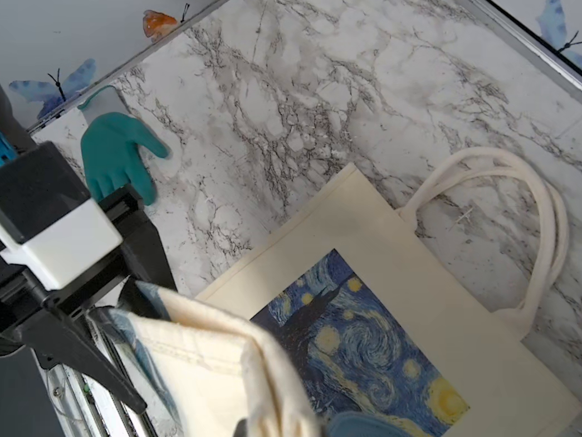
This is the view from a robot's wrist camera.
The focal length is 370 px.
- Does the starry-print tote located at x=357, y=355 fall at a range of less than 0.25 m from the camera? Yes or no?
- No.
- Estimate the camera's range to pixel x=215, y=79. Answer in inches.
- 23.9 in.
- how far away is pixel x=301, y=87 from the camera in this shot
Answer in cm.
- 59.1 cm.
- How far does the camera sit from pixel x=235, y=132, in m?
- 0.573 m.
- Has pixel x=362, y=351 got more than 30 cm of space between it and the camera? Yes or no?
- Yes.
